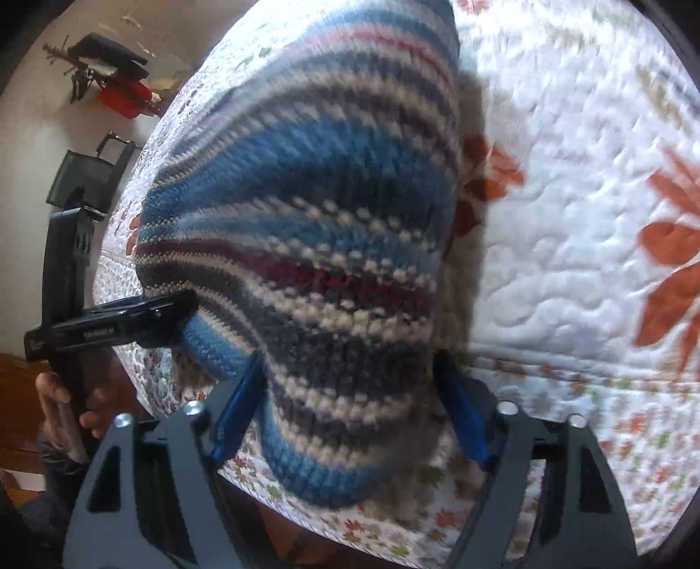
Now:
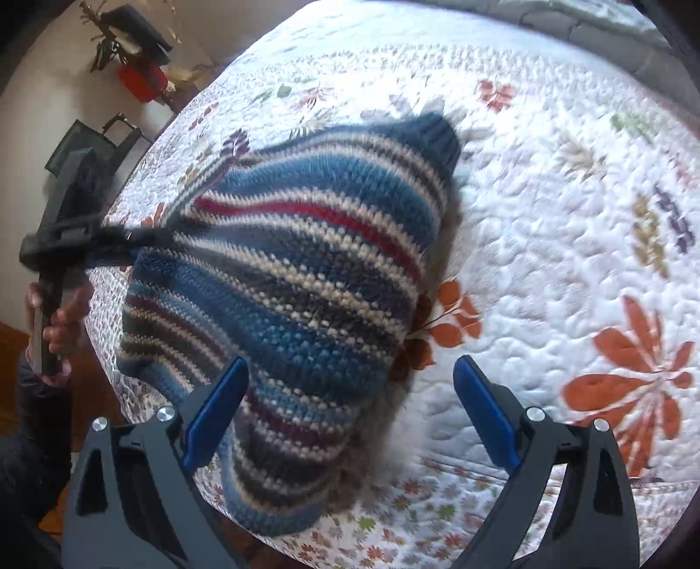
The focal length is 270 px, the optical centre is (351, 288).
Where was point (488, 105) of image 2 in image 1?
[467, 10]
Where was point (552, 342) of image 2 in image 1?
[607, 184]
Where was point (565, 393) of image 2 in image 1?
[641, 244]
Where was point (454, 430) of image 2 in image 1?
[528, 308]
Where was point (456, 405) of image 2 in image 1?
[522, 273]
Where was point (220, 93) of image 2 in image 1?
[203, 77]
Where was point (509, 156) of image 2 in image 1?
[498, 40]
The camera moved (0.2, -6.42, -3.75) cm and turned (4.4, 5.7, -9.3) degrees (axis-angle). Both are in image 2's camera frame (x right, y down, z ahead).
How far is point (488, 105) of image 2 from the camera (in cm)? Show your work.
Match in image 1: (467, 10)
Lens distortion: too large to triangulate
Depth ≈ 23.7 cm
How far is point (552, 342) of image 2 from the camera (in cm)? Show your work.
Match in image 1: (607, 184)
Lens distortion: too large to triangulate
Depth ≈ 14.4 cm
